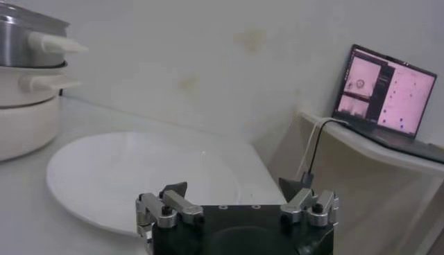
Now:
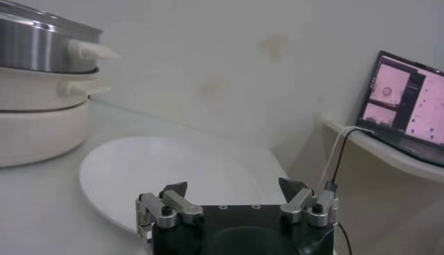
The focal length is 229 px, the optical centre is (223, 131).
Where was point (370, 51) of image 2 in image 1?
[344, 45]
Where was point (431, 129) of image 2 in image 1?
[401, 119]
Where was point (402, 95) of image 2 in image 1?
[374, 87]
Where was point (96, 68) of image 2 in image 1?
[63, 63]
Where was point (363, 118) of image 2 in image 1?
[338, 110]
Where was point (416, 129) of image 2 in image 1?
[387, 120]
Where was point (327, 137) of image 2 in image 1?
[304, 129]
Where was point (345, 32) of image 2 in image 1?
[320, 26]
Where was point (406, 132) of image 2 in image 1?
[379, 123]
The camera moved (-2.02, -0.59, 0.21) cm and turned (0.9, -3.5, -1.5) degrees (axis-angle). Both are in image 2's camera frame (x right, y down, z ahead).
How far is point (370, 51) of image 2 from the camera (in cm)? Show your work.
Same point in image 1: (344, 45)
Lens distortion: small
Without the rotation = (344, 45) rotated by (-0.9, 3.5, 1.5) degrees = (364, 50)
Parallax in x = 364 - 370 = -6 px, too small to triangulate
Depth by eye ≈ 72.6 cm
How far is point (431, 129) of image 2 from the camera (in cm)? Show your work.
Same point in image 1: (401, 119)
Lens distortion: small
Without the rotation = (401, 119) rotated by (-0.9, 3.5, 1.5) degrees = (425, 127)
Parallax in x = 425 - 431 = -6 px, too small to triangulate
Depth by eye ≈ 76.5 cm
